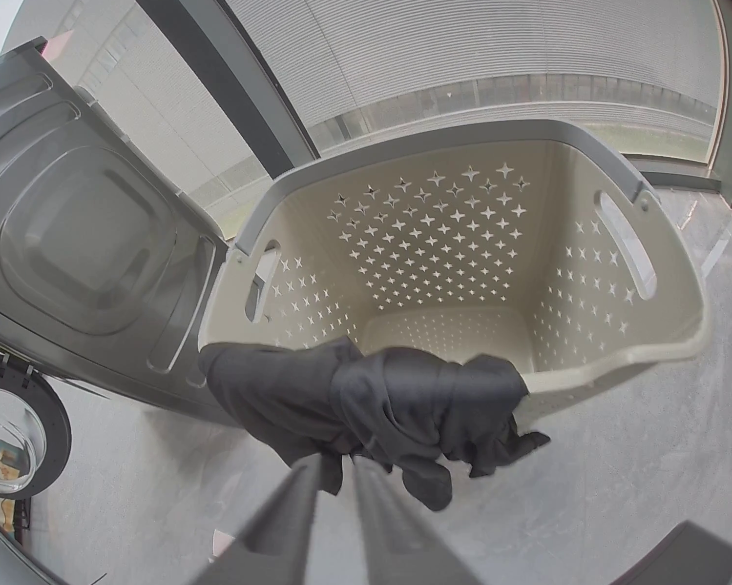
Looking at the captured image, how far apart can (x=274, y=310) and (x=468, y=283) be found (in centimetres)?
32.7

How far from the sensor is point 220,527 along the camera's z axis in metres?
0.360

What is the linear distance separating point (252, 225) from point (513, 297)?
0.434 metres

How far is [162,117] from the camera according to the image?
1.572ft

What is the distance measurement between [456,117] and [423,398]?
26.07 inches

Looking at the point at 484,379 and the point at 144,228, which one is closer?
the point at 484,379

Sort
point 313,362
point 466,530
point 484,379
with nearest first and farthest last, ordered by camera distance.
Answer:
point 484,379
point 313,362
point 466,530

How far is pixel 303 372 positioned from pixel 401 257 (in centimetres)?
29.6

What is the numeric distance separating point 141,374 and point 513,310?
2.150 feet

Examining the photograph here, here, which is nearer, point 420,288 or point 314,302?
point 314,302

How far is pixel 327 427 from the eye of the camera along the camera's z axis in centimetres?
16.2

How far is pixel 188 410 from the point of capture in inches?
13.84

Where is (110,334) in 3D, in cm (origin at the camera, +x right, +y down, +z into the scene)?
(-36.4, 5.0, 25.0)

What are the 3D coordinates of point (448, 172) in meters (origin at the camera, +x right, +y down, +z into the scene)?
(0.097, -0.141, 0.284)

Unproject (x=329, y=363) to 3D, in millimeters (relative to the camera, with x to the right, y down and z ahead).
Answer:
(-24, 48, 166)

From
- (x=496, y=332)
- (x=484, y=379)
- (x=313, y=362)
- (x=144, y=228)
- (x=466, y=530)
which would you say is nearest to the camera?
(x=484, y=379)

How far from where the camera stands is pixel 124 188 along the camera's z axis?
11.81 inches

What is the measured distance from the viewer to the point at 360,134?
590 mm

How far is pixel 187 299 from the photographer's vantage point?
1.328 feet

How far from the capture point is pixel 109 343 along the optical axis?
24.5cm

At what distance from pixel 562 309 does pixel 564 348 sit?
0.167ft

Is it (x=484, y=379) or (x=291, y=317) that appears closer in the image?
(x=484, y=379)

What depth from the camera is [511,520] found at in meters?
0.273
